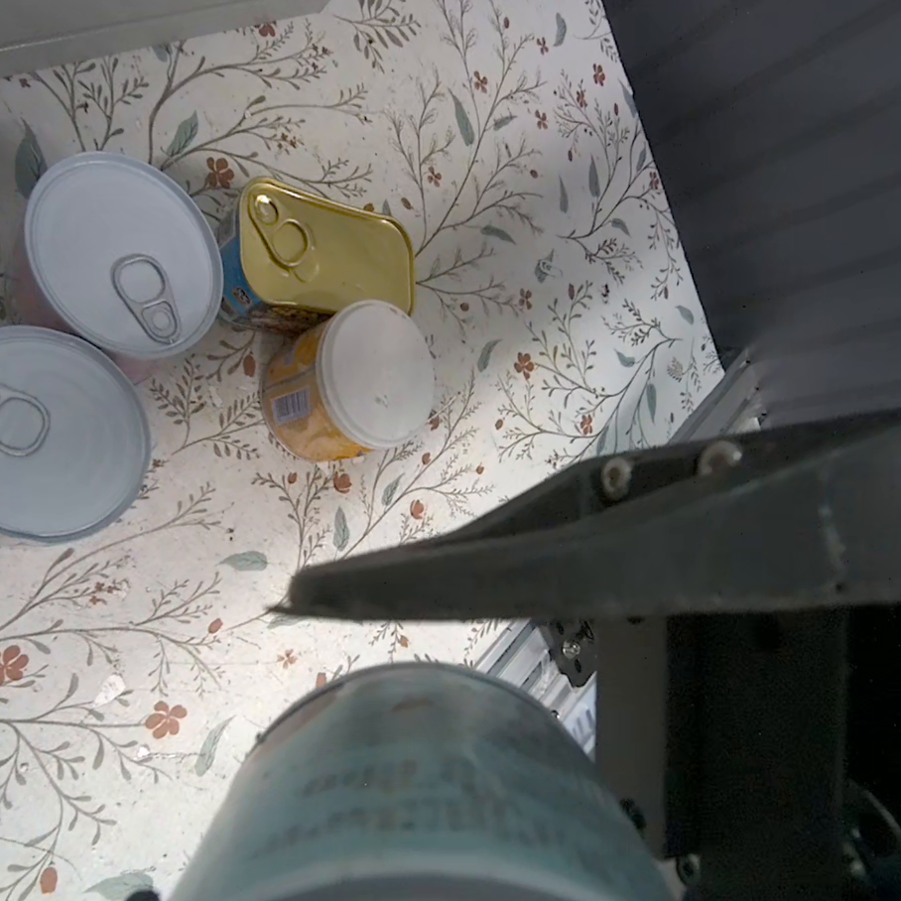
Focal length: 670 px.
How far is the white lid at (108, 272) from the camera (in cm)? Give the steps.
Physical size ~ 7.2 cm
Endpoints: (67, 322), (179, 188)
Size in pixels = sqrt((179 - 67)**2 + (322 - 188)**2) = 175 px
Distance from the camera = focal length * physical size / size in pixels = 670 * 7.2 / 175 = 27.6 cm
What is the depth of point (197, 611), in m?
0.34
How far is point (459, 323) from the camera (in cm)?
45.3
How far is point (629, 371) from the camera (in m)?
0.57
